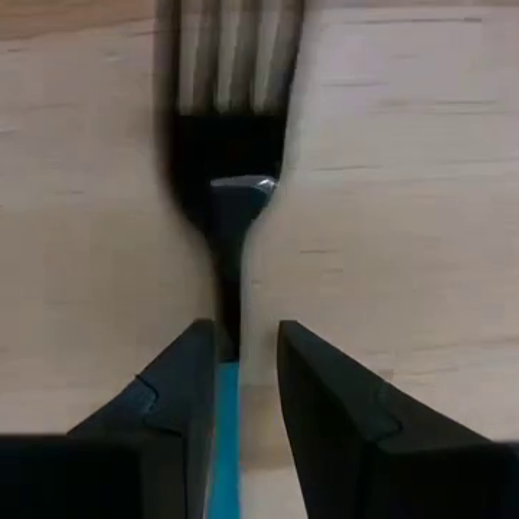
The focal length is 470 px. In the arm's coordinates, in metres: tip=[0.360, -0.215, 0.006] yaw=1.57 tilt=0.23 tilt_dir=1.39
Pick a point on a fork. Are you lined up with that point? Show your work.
Fork: at (225, 110)
Spot straight below the gripper: (248, 338)
Gap right in the image ~ -0.006 m
Gap up in the image ~ 0.052 m
Image right, in the arm's axes = (cos(yaw), sin(yaw)) = (cos(1.57), sin(1.57)) = (0.001, 1.000)
Image up, in the arm's axes = (-sin(yaw), cos(yaw)) = (-1.000, 0.001)
Move = gap right * image right + gap up * image up = -0.006 * (0.001, 1.000) + 0.052 * (-1.000, 0.001) = (-0.052, -0.006) m
Goal = tip + move = (0.360, -0.215) + (-0.052, -0.006) = (0.308, -0.221) m
Length of the move = sqrt((-0.052)**2 + (-0.006)**2) = 0.052 m
Lined up (within 0.02 m)? 0.052 >= 0.02, so no
